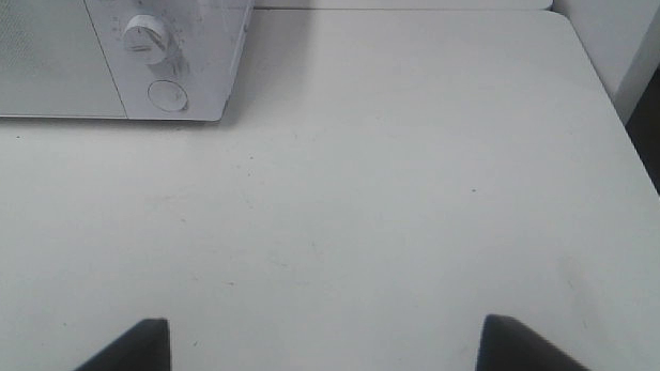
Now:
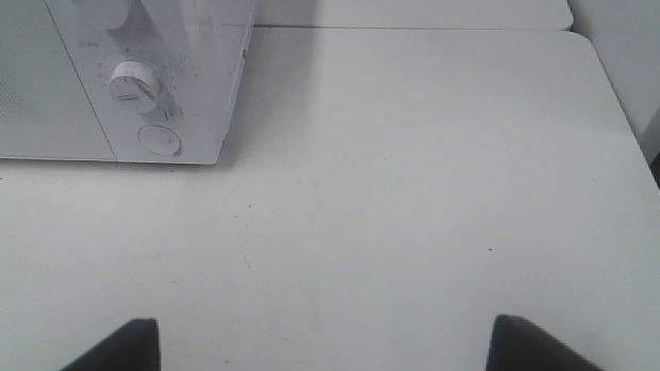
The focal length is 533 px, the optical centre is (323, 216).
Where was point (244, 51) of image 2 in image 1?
[245, 26]
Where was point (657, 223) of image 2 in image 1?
[630, 169]
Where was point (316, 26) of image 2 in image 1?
[312, 8]
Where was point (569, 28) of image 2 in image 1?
[549, 7]
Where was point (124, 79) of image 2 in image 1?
[138, 29]
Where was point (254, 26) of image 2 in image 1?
[254, 6]
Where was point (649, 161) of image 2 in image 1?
[625, 122]
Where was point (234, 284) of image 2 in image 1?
[238, 223]
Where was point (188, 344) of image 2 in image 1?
[196, 272]
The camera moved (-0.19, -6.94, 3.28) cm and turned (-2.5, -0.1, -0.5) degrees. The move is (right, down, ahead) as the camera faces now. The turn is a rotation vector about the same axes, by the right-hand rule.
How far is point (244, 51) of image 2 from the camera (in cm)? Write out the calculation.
Match in image 1: (245, 26)
Lens distortion: small
Without the rotation = (245, 26) rotated by (2.5, 0.1, 0.5) degrees = (246, -1)
Shift in y = -1 - 51 = -52 px
Pixels from centre = -1 - 216 = -217 px
Depth = (focal length · move down - pixels from centre · move ahead) / shift = (533 · (-6.94) - (-217) · 3.28) / (-52) = (-3699.02 - (-711.76)) / (-52) = -2987.26 / (-52) = 57.4 cm
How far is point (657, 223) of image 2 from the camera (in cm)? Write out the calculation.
Match in image 1: (630, 169)
Lens distortion: small
Without the rotation = (630, 169) rotated by (2.5, 0.1, 0.5) degrees = (633, 148)
Shift in y = 148 - 223 = -75 px
Pixels from centre = 148 - 216 = -68 px
Depth = (focal length · move down - pixels from centre · move ahead) / shift = (533 · (-6.94) - (-68) · 3.28) / (-75) = (-3699.02 - (-223.04)) / (-75) = -3475.98 / (-75) = 46.3 cm
